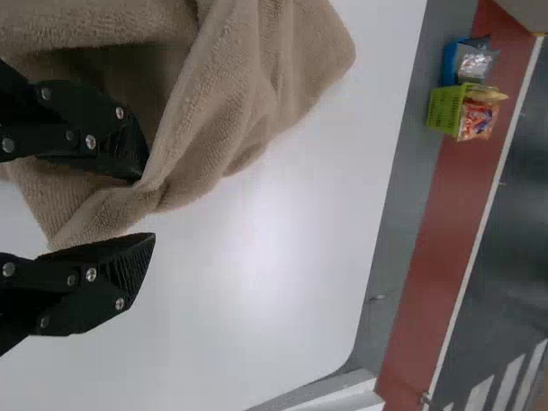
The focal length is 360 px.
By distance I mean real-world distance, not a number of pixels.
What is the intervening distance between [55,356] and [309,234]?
10.45 inches

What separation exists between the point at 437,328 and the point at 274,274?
274.8 cm

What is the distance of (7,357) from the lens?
10.27 inches

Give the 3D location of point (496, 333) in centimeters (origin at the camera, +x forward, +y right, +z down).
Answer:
(355.7, 225.7, 130.2)

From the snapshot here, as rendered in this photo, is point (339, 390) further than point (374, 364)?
No

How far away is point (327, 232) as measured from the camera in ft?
1.40

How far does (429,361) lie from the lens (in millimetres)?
2757

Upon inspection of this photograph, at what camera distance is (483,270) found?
9.566 feet

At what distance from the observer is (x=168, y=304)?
32.8cm

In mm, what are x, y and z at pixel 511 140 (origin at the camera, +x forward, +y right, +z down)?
(2558, 1732, -475)

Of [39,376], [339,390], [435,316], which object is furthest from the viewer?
[435,316]

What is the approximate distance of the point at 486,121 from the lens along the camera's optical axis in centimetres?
169.1

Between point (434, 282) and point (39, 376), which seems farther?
point (434, 282)

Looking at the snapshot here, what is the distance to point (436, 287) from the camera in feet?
8.09

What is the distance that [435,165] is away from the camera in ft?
6.66

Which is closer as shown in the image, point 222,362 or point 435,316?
point 222,362

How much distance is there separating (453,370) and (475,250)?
1.20 metres

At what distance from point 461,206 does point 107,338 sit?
2.49 metres

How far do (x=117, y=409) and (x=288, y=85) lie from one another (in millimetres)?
335

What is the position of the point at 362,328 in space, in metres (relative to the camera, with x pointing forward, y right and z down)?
(2.040, 0.509, 0.714)

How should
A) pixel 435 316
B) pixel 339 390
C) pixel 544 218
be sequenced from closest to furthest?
pixel 339 390
pixel 435 316
pixel 544 218

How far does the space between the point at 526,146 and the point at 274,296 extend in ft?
10.27

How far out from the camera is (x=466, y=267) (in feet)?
8.80
